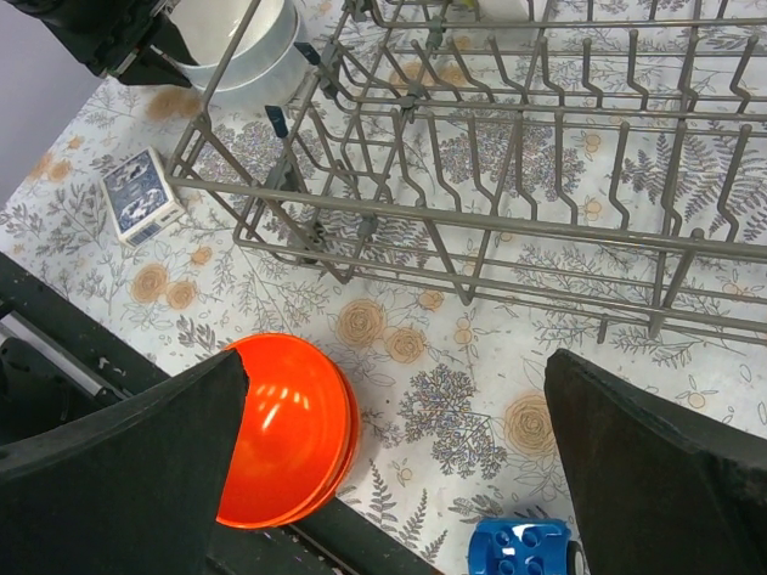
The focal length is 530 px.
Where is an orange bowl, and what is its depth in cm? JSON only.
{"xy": [293, 437], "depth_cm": 33.1}
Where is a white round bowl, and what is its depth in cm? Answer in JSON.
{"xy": [268, 90], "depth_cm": 46.2}
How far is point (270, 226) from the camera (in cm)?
46.4
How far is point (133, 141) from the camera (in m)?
0.56
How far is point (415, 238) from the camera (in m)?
0.42
